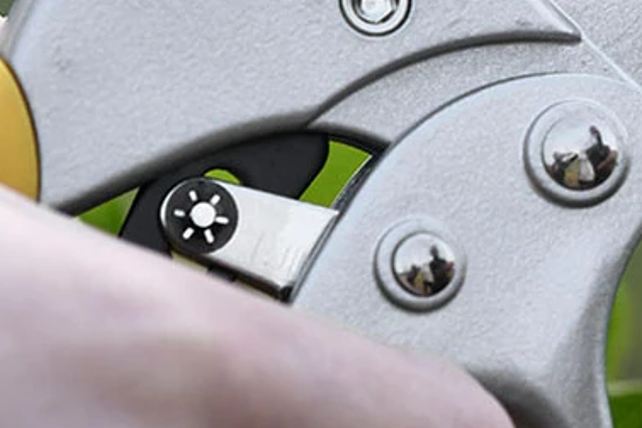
distance the spot at pixel <165, 332> to the bolt screw located at <576, 152>: 58 mm
the bolt screw located at <576, 152> depth (from camera): 333 mm
viewer distance to the spot at pixel <408, 38>: 338 mm
